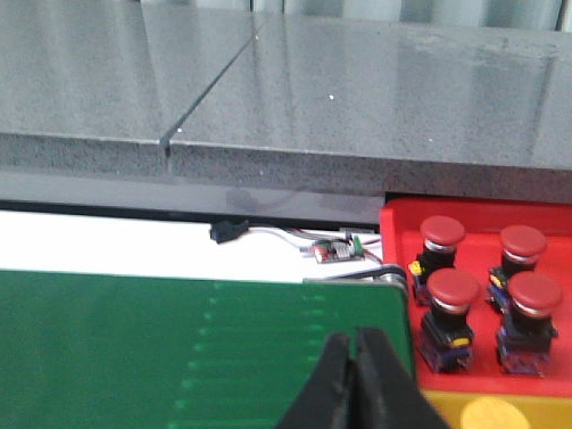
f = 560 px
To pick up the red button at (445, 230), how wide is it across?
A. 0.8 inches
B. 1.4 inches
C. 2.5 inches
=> B. 1.4 inches
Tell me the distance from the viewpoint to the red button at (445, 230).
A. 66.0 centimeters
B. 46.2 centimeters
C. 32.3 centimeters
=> B. 46.2 centimeters
